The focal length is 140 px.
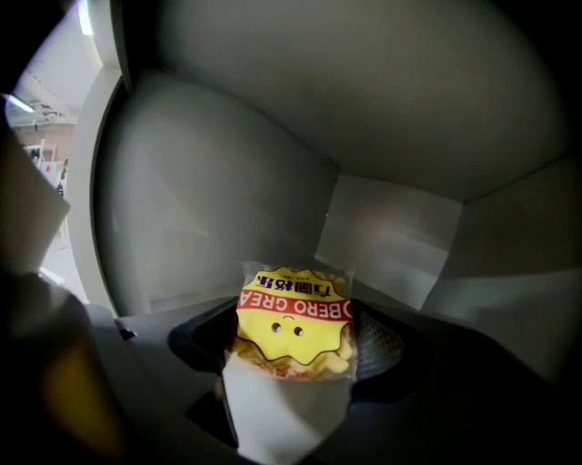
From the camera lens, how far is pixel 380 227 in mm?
267

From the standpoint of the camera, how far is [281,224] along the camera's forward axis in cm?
23.1

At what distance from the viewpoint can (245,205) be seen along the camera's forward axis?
0.170m

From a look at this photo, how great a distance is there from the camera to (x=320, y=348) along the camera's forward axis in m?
0.060

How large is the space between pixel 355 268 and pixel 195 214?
1.061 ft

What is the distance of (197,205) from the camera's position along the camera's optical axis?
0.420 feet

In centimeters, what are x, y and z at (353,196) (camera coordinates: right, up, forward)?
(13.9, 8.5, 30.2)

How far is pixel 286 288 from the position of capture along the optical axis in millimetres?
80

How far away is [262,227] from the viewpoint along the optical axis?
20.2 cm

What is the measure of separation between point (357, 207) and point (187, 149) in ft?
1.043

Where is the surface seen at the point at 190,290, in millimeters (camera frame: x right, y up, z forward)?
(-134, -74, 145)

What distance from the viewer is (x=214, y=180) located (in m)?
0.132

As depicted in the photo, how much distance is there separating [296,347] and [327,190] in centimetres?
30.5

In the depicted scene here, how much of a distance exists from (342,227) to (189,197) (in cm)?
30.3

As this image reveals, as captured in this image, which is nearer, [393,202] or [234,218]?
[234,218]

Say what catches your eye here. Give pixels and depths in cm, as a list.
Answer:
- yellow snack packet (294, 312): 7.2 cm

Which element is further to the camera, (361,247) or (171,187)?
(361,247)

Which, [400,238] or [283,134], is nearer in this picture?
[283,134]
